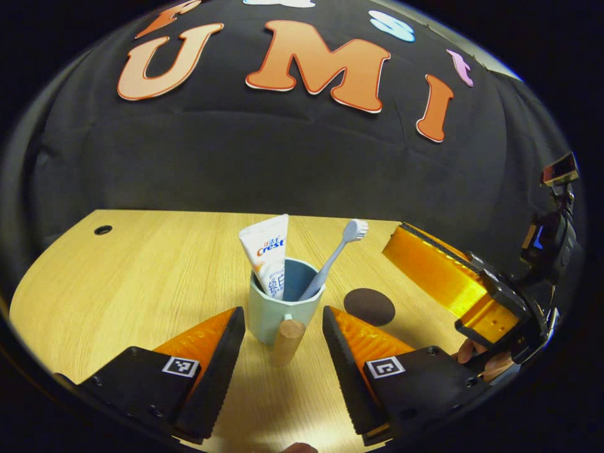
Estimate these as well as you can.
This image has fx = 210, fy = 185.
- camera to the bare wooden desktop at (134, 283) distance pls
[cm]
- Somewhere near 24.6 centimeters.
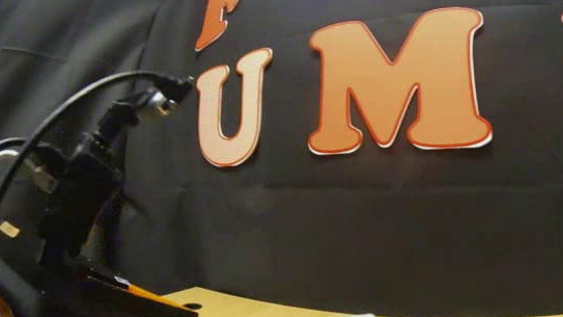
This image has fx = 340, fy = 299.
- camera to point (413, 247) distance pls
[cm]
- Somewhere near 55.9 centimeters.
